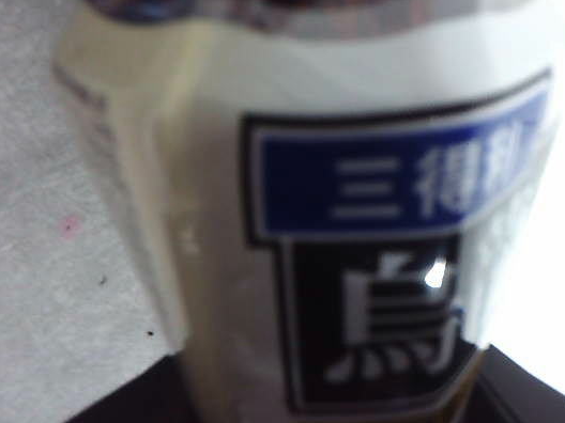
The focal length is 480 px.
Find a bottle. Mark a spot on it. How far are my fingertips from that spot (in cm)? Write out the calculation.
Where the fingertips would meet: pixel (335, 317), depth ~ 12.3 cm
Bottle: pixel (317, 127), depth ~ 6.1 cm
Forward = object depth - fingertip depth = 6.1 - 12.3 = -6.2 cm
Right of the fingertips ~ -0.3 cm
Down from the fingertips ~ -3.9 cm
Total distance = sqrt(forward**2 + right**2 + down**2) = sqrt((-6.2)**2 + (-0.3)**2 + (-3.9)**2) = 7.3 cm
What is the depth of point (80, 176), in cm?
22.5
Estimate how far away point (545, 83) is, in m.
0.259
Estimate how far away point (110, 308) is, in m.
0.259
